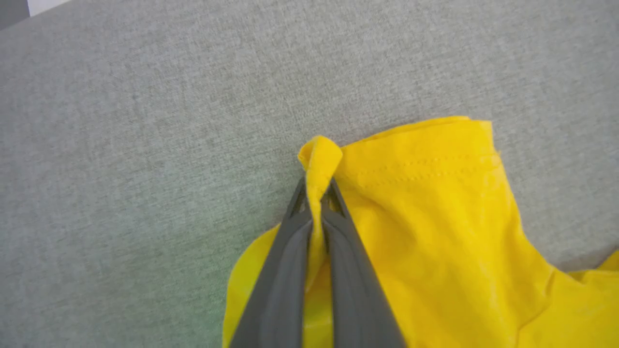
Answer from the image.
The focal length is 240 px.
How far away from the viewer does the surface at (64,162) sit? 9.2 centimeters.
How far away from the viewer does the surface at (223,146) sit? 9.1 centimeters.
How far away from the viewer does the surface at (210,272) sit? 8.9 centimeters.
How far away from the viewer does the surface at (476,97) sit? 9.1 centimeters.
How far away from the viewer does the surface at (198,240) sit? 9.0 centimeters.
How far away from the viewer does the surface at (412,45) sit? 9.2 centimeters.
